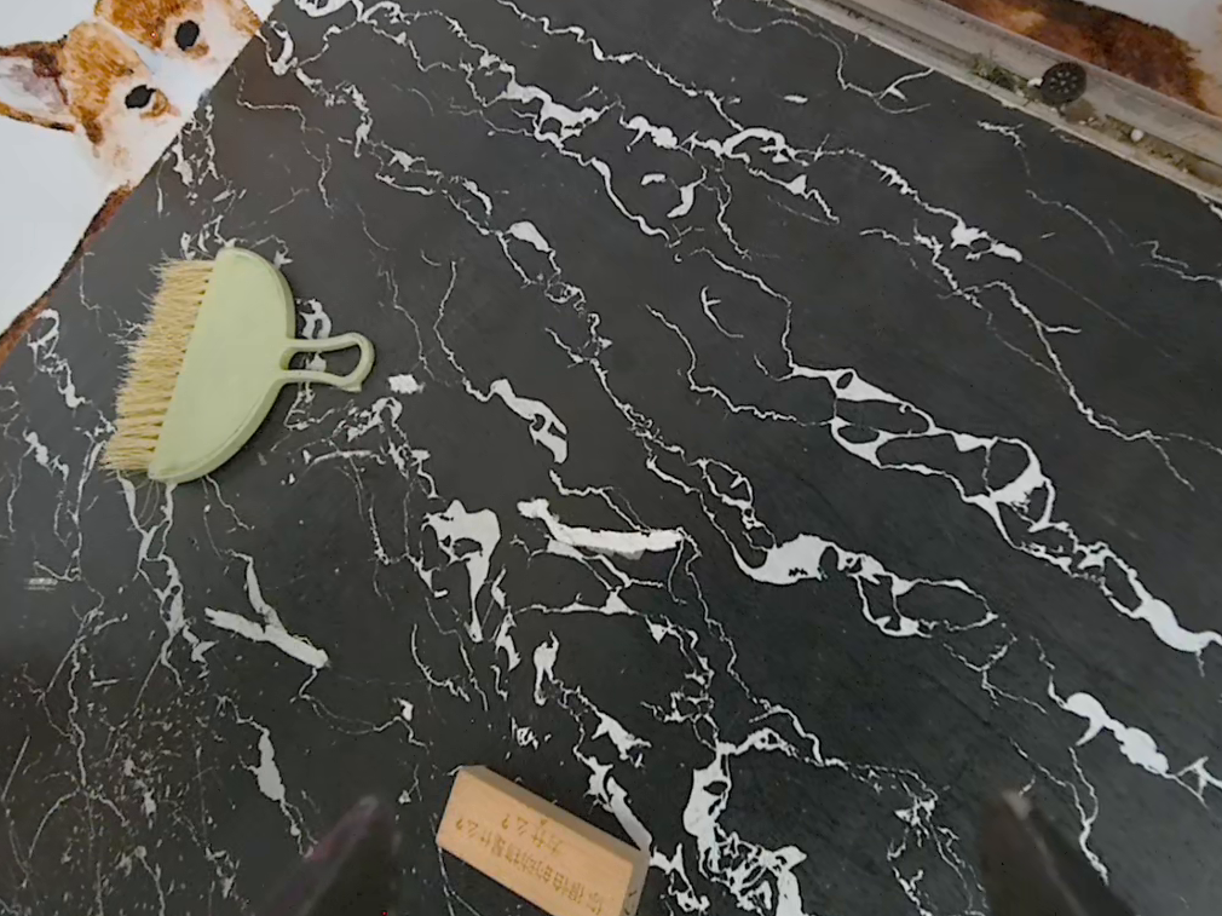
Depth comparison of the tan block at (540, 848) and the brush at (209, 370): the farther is the brush.
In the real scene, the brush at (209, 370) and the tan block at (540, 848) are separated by 29 cm, point to point.
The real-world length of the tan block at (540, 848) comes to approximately 8 cm.
